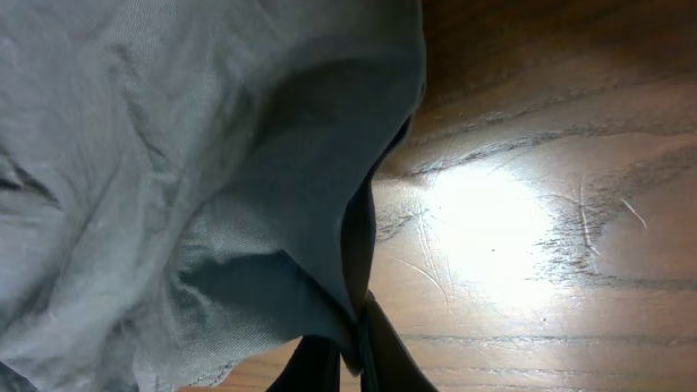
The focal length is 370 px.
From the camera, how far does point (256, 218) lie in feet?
0.425

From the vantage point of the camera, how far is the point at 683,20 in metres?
0.082

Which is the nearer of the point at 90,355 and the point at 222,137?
the point at 222,137

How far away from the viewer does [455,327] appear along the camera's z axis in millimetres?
149

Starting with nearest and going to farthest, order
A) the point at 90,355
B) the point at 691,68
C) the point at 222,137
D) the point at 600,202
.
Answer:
1. the point at 691,68
2. the point at 600,202
3. the point at 222,137
4. the point at 90,355

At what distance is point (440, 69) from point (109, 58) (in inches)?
4.66

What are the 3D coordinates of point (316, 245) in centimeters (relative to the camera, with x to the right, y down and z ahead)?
(-1.0, 1.6, 11.8)

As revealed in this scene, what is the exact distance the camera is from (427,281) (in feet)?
0.465

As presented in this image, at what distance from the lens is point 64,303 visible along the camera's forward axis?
0.219m

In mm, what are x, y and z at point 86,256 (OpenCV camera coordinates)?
(-139, 32, 194)

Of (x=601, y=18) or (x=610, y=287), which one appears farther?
(x=610, y=287)

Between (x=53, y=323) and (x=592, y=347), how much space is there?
29.5cm

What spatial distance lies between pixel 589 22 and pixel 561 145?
0.103ft

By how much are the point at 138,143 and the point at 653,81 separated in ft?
0.560

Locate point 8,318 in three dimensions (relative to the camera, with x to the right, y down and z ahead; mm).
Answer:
(-227, 82, 242)

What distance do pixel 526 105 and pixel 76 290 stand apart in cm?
24.6

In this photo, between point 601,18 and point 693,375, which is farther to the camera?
point 693,375

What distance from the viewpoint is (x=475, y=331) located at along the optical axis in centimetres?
14.6

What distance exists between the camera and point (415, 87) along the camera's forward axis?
0.107 m

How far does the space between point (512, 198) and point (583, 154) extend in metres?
0.023

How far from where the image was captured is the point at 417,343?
16.1cm

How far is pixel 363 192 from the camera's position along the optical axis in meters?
0.119

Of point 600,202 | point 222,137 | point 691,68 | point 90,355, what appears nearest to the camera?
point 691,68
